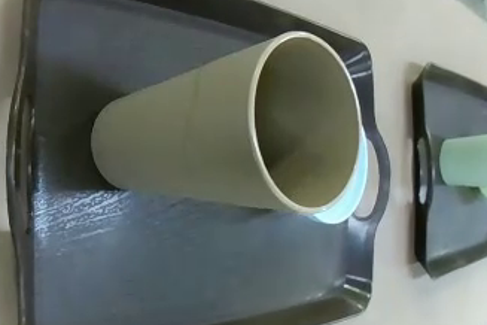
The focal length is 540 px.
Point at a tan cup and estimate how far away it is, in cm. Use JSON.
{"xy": [236, 125], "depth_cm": 22.7}
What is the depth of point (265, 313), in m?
0.471
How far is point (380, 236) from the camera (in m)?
0.603
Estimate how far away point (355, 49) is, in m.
0.534
